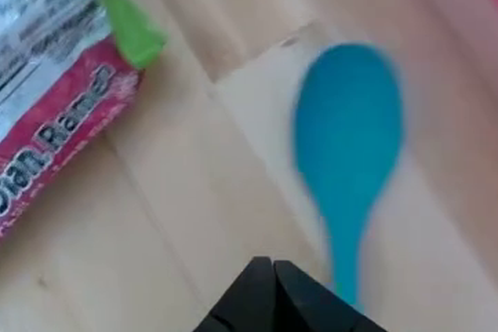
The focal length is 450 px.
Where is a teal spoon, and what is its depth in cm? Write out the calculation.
Position in the image: (349, 109)
Edge pixels: (295, 158), (385, 183)
Size in pixels = sqrt((385 - 295)^2 + (183 - 158)^2) = 93 px
True size: about 3.2 cm
Depth = focal length * true size / size in pixels = 450 * 3.2 / 93 = 15.5 cm
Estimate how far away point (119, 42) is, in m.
0.146
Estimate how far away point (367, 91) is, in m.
0.158
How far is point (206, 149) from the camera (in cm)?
16.4
